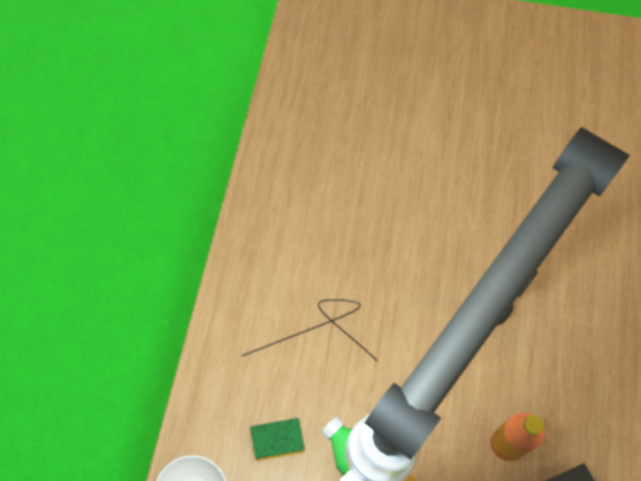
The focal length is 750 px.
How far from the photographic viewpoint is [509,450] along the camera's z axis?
1298mm

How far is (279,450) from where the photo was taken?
4.324 ft

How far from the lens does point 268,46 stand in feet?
5.755

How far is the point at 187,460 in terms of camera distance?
4.255 feet

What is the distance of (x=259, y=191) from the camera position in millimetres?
1581

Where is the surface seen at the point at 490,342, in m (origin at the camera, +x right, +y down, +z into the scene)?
(0.325, 0.195, 1.456)

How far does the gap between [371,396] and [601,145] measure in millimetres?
720

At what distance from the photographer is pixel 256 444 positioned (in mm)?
1320

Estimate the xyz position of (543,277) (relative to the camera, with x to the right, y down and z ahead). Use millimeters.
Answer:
(443, 75, 1522)

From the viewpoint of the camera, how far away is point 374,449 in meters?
0.842

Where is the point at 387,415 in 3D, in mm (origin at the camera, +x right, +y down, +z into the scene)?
(68, 179, 766)

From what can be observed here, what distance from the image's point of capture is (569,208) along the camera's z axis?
82.2 cm

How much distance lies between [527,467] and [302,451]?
40.3cm

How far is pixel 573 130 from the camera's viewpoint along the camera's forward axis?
168.3 centimetres
